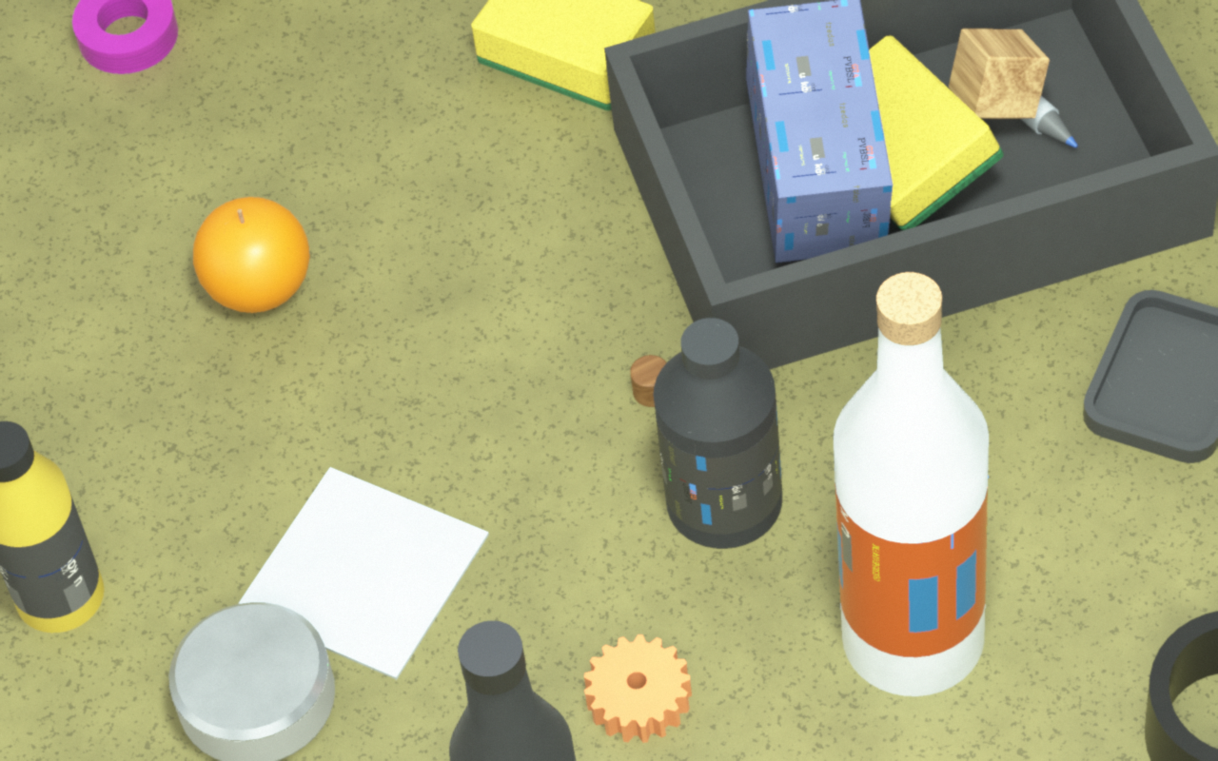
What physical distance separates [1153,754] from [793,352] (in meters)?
0.32

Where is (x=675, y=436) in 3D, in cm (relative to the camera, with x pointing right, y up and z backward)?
(3.5, -2.9, -179.3)

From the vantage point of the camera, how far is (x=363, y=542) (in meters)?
1.89

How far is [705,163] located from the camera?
2022 millimetres

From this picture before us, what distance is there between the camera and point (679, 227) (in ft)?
6.25

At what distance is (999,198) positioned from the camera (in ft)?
6.53

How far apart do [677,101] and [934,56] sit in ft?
0.53

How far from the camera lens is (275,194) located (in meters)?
2.04

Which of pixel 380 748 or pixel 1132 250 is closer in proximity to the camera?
pixel 380 748

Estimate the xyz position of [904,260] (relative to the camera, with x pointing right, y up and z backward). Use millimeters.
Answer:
(164, 67, -1892)

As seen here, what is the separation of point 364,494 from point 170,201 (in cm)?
25.3

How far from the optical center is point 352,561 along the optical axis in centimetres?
187.8

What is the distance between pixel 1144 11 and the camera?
6.781 ft

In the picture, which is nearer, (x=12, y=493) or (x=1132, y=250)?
(x=12, y=493)

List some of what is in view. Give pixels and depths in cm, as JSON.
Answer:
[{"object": "box", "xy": [817, 127], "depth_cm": 189.9}, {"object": "bottle", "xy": [718, 439], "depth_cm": 178.3}]

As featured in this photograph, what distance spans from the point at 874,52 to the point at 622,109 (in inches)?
6.03

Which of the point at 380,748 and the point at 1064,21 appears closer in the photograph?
the point at 380,748

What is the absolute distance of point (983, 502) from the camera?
169.5 cm
